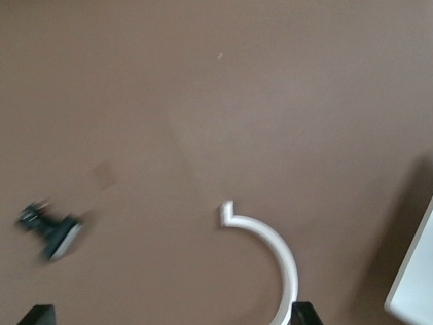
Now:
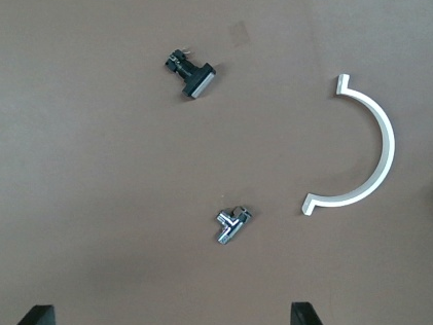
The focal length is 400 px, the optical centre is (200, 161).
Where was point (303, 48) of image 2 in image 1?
[178, 181]
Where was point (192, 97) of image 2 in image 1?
[56, 256]
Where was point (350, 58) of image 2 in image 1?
[228, 184]
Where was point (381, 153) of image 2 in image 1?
[283, 280]
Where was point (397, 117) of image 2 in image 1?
[290, 237]
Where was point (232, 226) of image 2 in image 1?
out of view
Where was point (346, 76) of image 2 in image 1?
[229, 203]
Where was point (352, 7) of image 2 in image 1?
[219, 133]
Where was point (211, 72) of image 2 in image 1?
[76, 223]
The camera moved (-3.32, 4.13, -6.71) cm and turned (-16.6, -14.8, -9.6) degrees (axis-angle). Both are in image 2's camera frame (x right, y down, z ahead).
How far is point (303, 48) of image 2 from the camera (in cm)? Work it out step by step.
Match in image 1: (178, 181)
Lens distortion: small
Corrected for the turn = (178, 181) rotated by (16.6, 14.8, 9.6) degrees = (291, 67)
Disparity in y = 67 - 48 = 19 px
Pixels from centre = 67 - 161 = -94 px
Depth = (focal length * move down - pixels from centre * move ahead) / disparity = (400 * 4.13 - (-94) * (-6.71)) / 19 = (1652 - 630.74) / 19 = 1021.26 / 19 = 53.8 cm
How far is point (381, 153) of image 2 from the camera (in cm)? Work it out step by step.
Match in image 1: (283, 280)
Lens distortion: small
Corrected for the turn = (283, 280) rotated by (16.6, 14.8, 9.6) degrees = (380, 187)
Disparity in y = 187 - 153 = 34 px
Pixels from centre = 187 - 161 = 26 px
Depth = (focal length * move down - pixels from centre * move ahead) / disparity = (400 * 4.13 - 26 * (-6.71)) / 34 = (1652 - (-174.46)) / 34 = 1826.46 / 34 = 53.7 cm
